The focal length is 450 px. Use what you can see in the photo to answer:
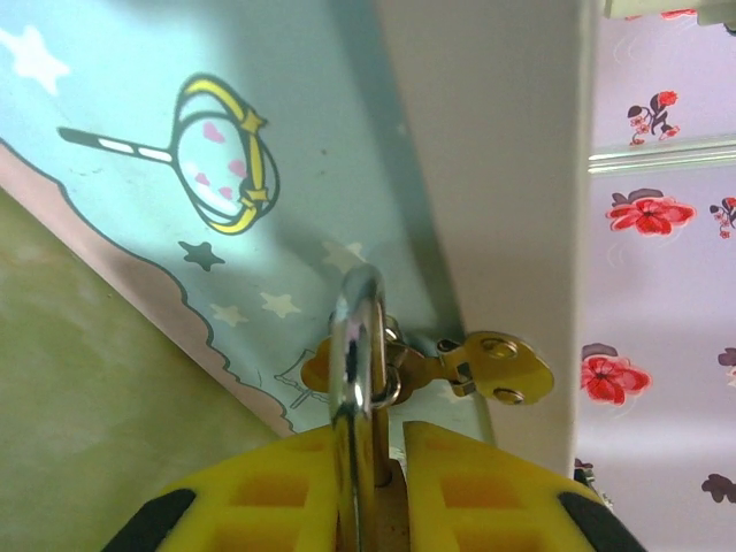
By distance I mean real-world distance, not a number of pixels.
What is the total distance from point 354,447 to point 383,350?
1.4cm

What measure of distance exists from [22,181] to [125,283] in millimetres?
23

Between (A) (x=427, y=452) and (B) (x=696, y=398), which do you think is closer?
(A) (x=427, y=452)

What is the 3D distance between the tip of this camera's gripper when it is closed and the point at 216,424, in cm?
3.8

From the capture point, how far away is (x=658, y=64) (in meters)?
0.604

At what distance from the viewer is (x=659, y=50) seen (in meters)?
0.585

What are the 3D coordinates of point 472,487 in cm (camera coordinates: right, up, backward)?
(1.6, -3.3, -7.0)

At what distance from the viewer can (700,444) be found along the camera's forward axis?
575mm

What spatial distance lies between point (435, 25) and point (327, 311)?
0.155 ft

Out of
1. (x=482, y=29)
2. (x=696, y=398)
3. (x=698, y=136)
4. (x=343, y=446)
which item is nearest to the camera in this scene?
(x=482, y=29)

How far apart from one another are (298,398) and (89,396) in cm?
4.2

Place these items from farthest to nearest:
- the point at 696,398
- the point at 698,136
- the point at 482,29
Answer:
the point at 698,136
the point at 696,398
the point at 482,29

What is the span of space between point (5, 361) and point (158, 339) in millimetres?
28

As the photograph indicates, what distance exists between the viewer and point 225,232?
2.61 inches

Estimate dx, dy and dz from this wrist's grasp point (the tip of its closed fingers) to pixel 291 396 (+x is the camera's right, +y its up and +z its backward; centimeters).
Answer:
(-1.8, 0.2, -0.7)

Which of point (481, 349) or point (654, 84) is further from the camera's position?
point (654, 84)

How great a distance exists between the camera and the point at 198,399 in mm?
100

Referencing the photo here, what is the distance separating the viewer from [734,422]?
1.880ft

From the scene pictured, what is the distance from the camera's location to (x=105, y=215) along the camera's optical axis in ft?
0.219

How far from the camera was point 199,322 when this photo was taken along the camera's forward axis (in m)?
0.085

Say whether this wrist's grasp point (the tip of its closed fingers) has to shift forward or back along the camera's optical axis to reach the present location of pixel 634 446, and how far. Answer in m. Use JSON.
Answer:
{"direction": "forward", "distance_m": 0.503}

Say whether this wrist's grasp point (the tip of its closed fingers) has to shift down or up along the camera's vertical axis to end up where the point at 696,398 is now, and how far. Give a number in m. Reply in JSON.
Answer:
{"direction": "down", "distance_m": 0.134}

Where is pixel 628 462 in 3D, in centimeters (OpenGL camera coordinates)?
(34.5, -24.8, -59.3)

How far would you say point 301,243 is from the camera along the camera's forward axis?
65 millimetres

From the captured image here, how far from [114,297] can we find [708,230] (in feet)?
2.697

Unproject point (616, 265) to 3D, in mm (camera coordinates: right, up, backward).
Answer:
(391, 17, -704)

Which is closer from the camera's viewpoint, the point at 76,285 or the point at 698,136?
the point at 76,285
